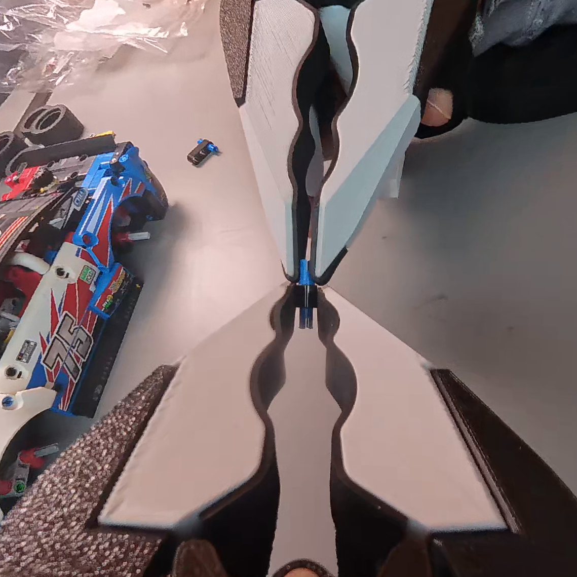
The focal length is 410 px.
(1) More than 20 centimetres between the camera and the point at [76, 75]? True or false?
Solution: true
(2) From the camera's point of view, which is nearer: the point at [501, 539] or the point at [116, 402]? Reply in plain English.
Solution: Between the point at [501, 539] and the point at [116, 402], the one closer to the camera is the point at [501, 539].
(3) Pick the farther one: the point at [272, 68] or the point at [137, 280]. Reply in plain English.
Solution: Comparing the point at [137, 280] and the point at [272, 68], the more distant object is the point at [137, 280].
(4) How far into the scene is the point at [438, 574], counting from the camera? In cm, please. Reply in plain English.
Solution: The camera sees the point at [438, 574] at a depth of 5.5 centimetres.
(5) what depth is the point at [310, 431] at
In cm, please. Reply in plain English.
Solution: The image puts the point at [310, 431] at a depth of 19.0 centimetres.
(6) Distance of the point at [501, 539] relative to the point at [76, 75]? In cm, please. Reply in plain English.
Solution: The point at [76, 75] and the point at [501, 539] are 57.5 centimetres apart.
